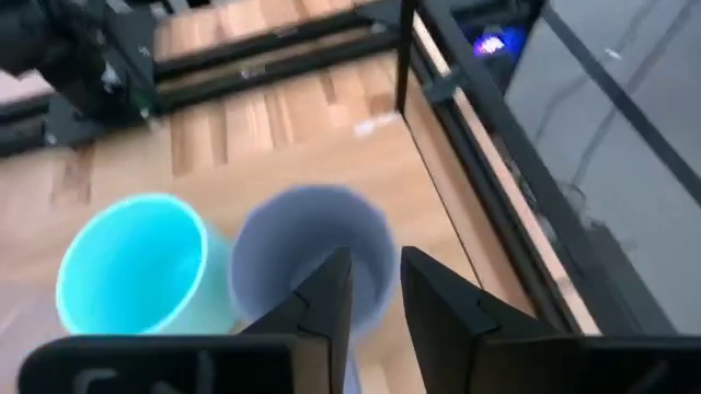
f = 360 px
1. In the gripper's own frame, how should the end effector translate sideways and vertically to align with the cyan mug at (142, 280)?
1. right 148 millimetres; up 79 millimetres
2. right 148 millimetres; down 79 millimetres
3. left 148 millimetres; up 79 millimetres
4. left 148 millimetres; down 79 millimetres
4
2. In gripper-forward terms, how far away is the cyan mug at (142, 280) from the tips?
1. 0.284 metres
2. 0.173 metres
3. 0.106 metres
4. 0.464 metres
3
